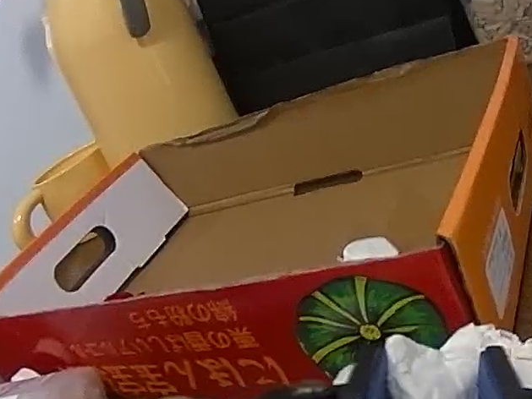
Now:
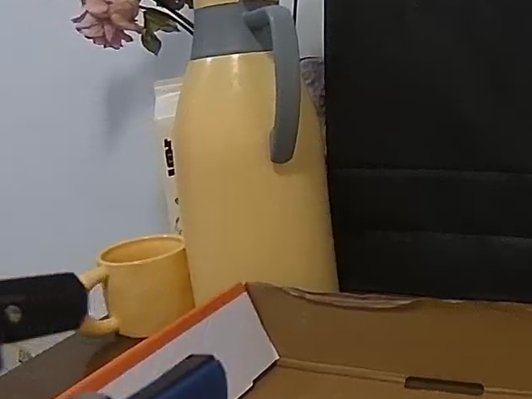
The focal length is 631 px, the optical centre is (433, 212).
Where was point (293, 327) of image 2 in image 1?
[188, 175]
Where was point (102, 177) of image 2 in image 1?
[47, 123]
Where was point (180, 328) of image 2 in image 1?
[76, 209]
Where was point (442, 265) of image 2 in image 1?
[334, 80]
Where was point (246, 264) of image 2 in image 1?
[144, 137]
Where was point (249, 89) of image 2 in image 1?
out of view
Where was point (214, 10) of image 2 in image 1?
out of view
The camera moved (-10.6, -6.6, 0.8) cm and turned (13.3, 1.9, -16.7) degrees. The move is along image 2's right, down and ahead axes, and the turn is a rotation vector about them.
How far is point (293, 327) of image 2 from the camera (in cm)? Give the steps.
Same point in image 1: (188, 175)
Lens distortion: too large to triangulate
Estimated depth ≈ 47.1 cm
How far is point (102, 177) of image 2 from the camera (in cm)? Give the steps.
Same point in image 1: (47, 123)
Lens distortion: too large to triangulate
Estimated depth ≈ 89.1 cm
